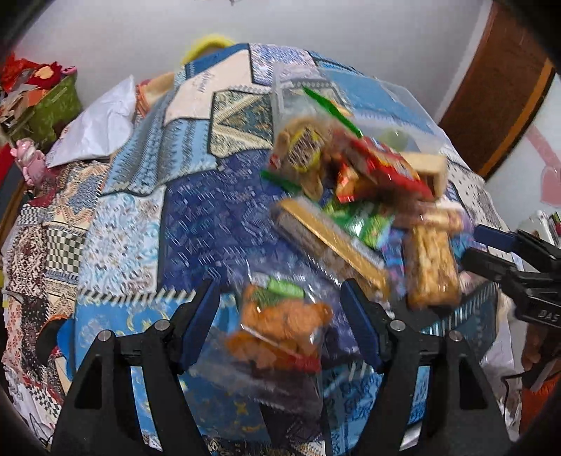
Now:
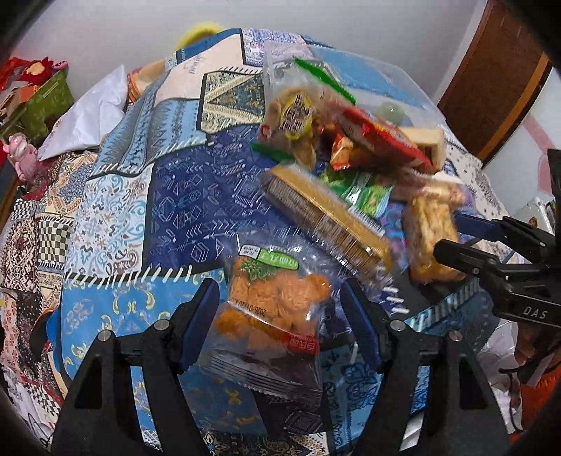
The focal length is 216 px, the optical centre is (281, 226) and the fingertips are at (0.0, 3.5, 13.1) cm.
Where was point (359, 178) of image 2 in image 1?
[362, 208]
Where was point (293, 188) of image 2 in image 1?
[301, 222]
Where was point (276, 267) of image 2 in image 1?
[284, 296]
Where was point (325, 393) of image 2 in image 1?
[325, 406]
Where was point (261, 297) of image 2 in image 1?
[270, 321]
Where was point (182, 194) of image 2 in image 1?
[194, 220]
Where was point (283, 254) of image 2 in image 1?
[290, 284]
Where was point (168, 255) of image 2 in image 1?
[181, 278]
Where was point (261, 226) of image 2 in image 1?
[270, 255]
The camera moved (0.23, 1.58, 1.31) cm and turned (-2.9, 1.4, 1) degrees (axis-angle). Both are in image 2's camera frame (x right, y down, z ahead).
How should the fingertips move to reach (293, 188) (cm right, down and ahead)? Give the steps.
Same point in image 1: (301, 222)
Lens distortion: small
Without the rotation = (301, 222) rotated by (2.9, -1.4, -1) degrees = (296, 211)
Parallax in y = 211 − 188 = 23 px
Pixels from centre = 211 − 226 = -15 px
Depth = (focal length × move down − pixels from centre × move ahead) ÷ parallax = (216 × 1.58 − (-15) × 1.31) ÷ 23 = (341.28 − (-19.65)) ÷ 23 = 360.93 ÷ 23 = 15.7 cm
Right of the camera = (x − centre x) × depth ÷ focal length = (293 − 281) × 15.7 ÷ 216 = 0.9 cm
Down from the camera = (y − centre y) × depth ÷ focal length = (188 − 226) × 15.7 ÷ 216 = -2.8 cm
Offset = (right, down, depth) − fingertips = (0.9, -2.8, 15.7) − (0.0, 3.5, 13.1) = (0.9, -6.3, 2.6) cm
Between the fingers? no
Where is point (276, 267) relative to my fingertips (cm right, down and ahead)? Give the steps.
Same point in image 1: (284, 296)
Lens distortion: too large to triangulate
Depth by eye ≈ 13.8 cm
Right of the camera = (x − centre x) × depth ÷ focal length = (276 − 281) × 13.8 ÷ 216 = -0.3 cm
Down from the camera = (y − centre y) × depth ÷ focal length = (267 − 226) × 13.8 ÷ 216 = 2.6 cm
Offset = (right, down, depth) − fingertips = (-0.3, 2.6, 13.8) − (0.0, 3.5, 13.1) = (-0.3, -0.9, 0.7) cm
Between the fingers? maybe
